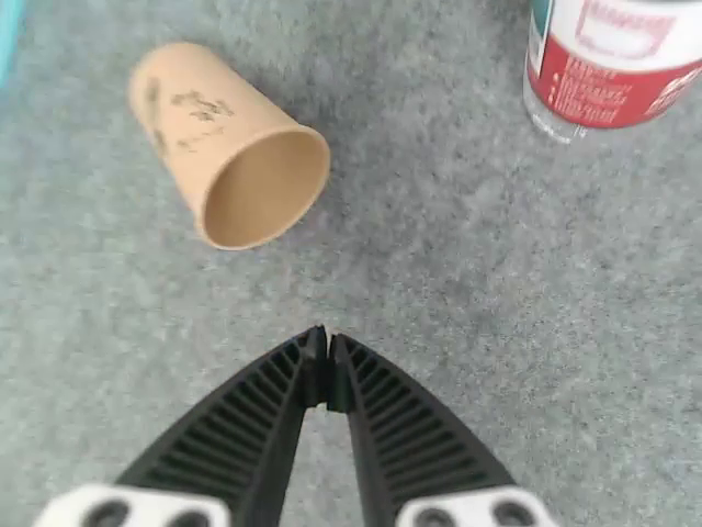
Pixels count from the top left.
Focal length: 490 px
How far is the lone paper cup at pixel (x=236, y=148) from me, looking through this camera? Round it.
Around 8 inches.

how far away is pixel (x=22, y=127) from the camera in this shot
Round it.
Around 13 inches.

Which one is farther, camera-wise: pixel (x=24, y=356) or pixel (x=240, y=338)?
Pixel (x=24, y=356).

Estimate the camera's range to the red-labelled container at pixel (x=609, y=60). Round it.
Around 6 inches.

